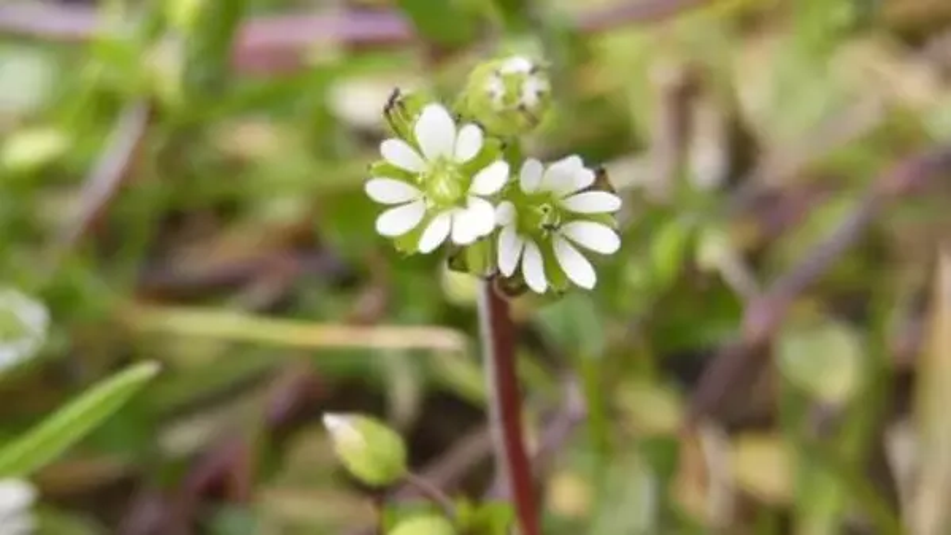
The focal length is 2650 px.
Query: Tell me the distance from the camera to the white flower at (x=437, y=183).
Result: 12.1 cm.
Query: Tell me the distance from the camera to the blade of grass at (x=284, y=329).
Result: 16.4 cm.
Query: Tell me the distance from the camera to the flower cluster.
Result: 11.8 cm.
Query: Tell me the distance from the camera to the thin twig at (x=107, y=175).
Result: 16.9 cm.
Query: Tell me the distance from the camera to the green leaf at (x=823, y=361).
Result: 16.4 cm.
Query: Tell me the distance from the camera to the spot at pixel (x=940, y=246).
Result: 17.1 cm.
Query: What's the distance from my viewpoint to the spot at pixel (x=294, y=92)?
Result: 16.7 cm.
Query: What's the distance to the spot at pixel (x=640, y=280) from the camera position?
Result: 15.5 cm.
